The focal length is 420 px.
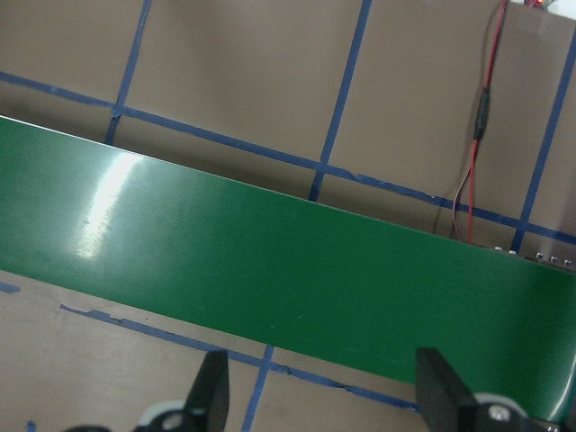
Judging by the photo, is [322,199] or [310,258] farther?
[322,199]

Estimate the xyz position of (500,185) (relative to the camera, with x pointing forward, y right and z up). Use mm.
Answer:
(474, 239, 34)

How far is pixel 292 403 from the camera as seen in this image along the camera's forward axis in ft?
1.617

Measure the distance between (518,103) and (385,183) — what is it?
0.173 m

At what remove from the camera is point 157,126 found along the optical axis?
482mm

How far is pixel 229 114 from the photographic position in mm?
479

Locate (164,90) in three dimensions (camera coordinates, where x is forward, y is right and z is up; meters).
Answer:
(0.480, -0.144, 0.144)

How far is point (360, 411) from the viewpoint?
0.491m

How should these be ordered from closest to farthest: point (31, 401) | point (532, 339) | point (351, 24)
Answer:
point (532, 339), point (351, 24), point (31, 401)

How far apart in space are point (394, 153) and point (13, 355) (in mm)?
511

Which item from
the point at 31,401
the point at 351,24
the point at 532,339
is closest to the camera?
the point at 532,339

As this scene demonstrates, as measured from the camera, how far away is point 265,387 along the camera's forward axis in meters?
0.493

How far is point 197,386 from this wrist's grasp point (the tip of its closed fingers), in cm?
5.3

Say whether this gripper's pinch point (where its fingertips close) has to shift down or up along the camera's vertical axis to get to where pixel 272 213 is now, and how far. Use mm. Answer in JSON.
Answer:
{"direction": "up", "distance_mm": 60}

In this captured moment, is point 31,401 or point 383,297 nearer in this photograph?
point 383,297

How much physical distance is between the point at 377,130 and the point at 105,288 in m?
0.335

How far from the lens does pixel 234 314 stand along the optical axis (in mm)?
415

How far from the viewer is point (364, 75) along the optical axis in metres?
0.473

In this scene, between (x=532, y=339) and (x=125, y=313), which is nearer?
(x=532, y=339)

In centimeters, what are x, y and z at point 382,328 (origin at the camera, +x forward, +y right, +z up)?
(41.2, 9.1, -11.0)

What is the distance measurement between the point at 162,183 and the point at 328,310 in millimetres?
207

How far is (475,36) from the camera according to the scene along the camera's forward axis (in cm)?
46.7

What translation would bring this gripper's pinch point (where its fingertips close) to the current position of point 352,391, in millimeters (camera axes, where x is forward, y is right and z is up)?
(330, 61, -147)

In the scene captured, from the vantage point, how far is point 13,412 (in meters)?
0.502

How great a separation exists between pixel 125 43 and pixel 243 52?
136 millimetres

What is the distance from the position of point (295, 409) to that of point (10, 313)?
0.358 meters

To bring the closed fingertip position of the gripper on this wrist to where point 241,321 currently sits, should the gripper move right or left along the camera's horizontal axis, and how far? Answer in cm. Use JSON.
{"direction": "left", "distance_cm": 6.0}
